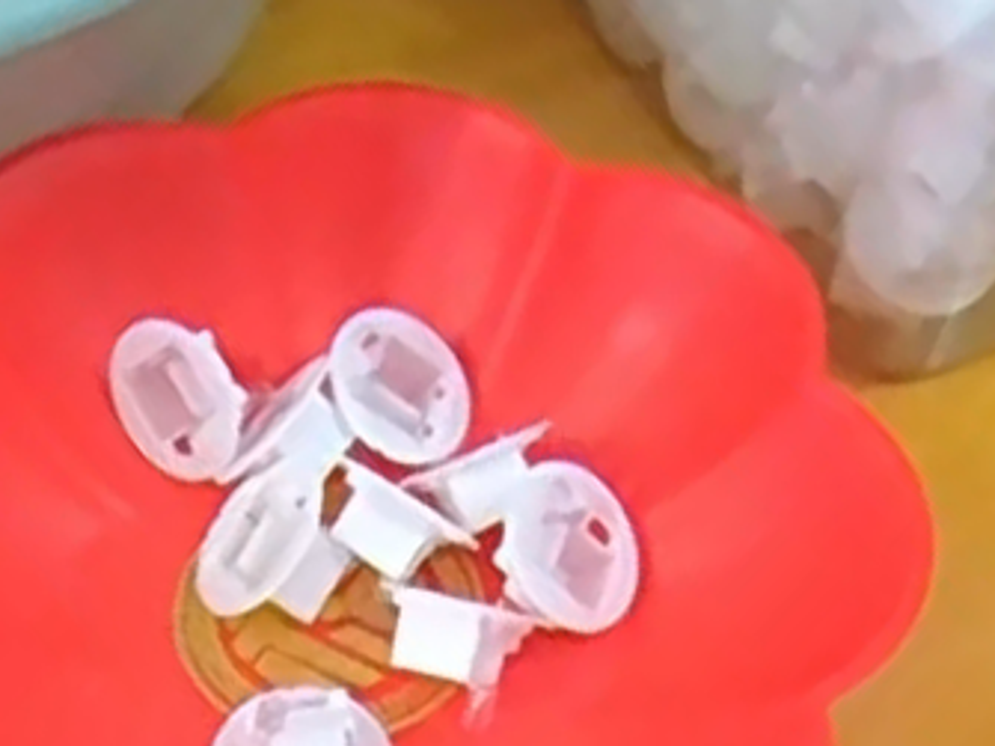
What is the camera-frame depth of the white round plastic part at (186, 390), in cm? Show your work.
Edge pixels: (176, 321), (176, 479)
Physical span across the line of sight ≈ 3.2 cm
Span in the image = 479 − 321 = 158 px
Focal length ≈ 1920 px
Distance = focal length × physical span / span in the image = 1920 × 3.2 / 158 = 38.9 cm
